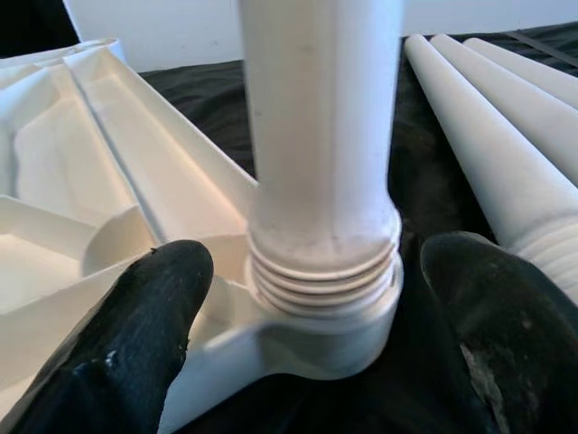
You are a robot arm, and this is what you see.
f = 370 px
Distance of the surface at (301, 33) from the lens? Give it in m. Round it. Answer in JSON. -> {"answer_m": 0.06}
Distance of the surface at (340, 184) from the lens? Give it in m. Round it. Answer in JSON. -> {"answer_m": 0.08}
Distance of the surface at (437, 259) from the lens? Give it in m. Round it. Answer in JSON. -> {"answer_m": 0.09}
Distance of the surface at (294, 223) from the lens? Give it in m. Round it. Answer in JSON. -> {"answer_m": 0.09}
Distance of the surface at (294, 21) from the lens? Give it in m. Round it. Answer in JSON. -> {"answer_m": 0.06}
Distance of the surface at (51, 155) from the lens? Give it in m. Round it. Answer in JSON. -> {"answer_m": 0.24}
